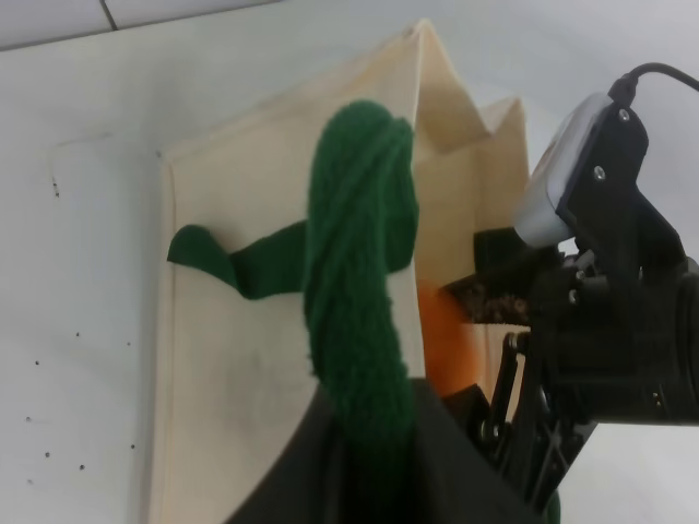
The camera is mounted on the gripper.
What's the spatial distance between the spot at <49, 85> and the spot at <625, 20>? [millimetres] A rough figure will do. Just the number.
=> 421
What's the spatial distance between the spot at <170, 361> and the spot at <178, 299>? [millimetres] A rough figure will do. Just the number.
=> 40
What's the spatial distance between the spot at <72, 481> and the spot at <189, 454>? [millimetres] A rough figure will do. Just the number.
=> 74
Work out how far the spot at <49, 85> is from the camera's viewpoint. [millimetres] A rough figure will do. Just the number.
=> 453
